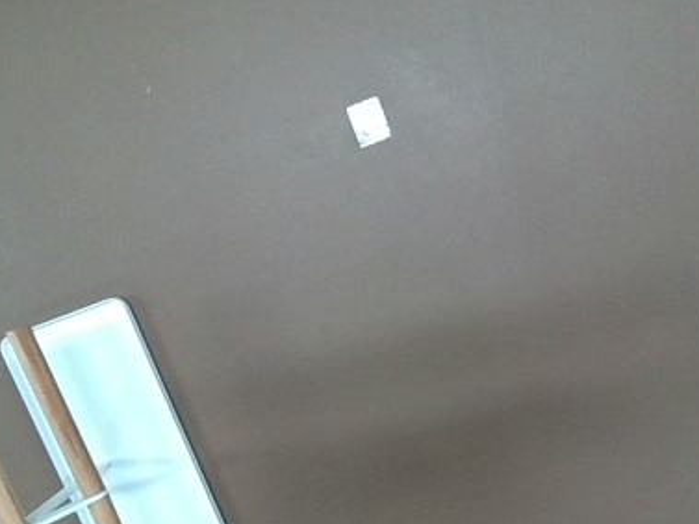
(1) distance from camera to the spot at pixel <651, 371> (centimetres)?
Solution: About 52.0 centimetres.
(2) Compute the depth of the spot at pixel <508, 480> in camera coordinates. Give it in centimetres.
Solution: About 53.7 centimetres.
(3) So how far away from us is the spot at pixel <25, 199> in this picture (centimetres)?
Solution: About 55.7 centimetres.
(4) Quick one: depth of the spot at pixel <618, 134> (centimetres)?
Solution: About 50.9 centimetres.
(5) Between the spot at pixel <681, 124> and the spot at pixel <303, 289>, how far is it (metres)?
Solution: About 0.298 metres.
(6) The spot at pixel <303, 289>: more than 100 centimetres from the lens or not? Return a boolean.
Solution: False
